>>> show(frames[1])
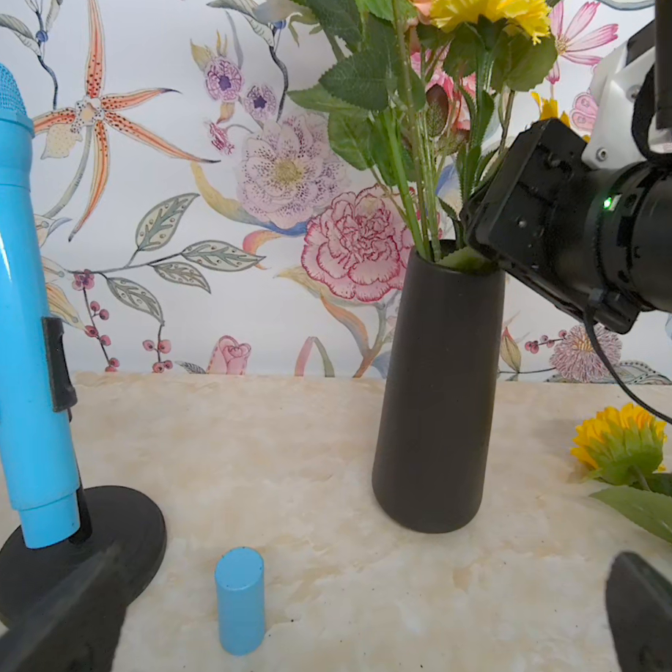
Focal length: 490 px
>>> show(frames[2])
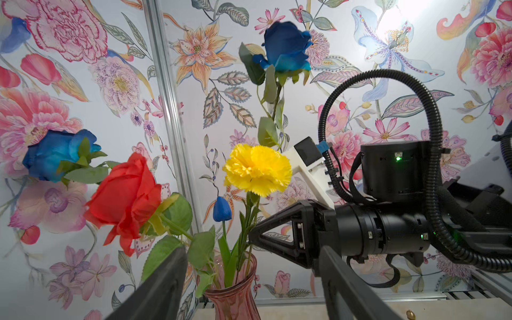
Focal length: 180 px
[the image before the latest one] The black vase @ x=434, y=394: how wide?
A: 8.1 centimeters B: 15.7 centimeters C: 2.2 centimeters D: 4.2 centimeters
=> A: 8.1 centimeters
